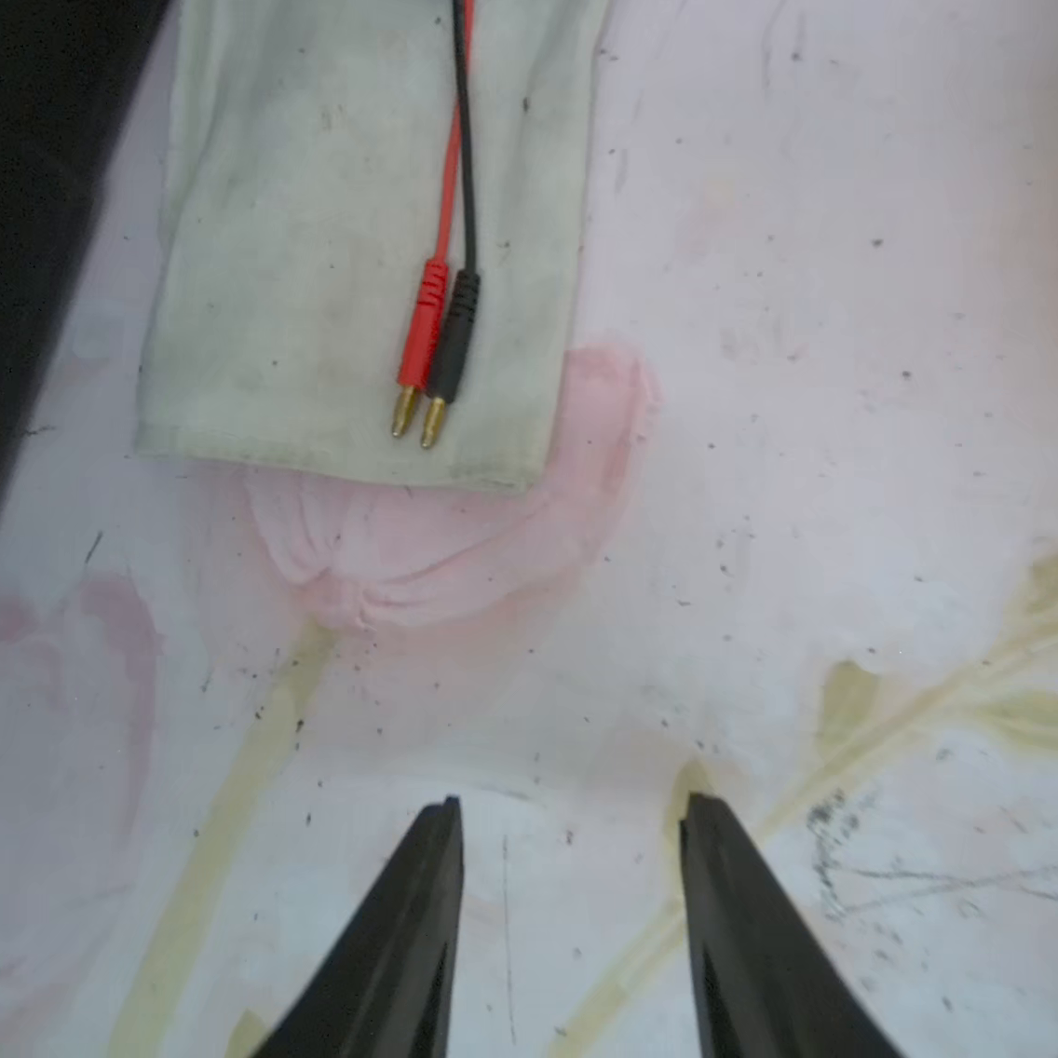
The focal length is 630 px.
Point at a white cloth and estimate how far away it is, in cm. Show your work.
Location: (316, 59)
Edge pixels: (166, 177), (582, 220)
Span in the image = sqrt((582 - 166)^2 + (220 - 177)^2) = 418 px
Actual span: about 11.4 cm
Distance = focal length * actual span / span in the image = 630 * 11.4 / 418 = 17.2 cm
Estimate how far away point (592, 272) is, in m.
0.175
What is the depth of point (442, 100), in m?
0.176
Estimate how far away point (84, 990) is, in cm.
15.0
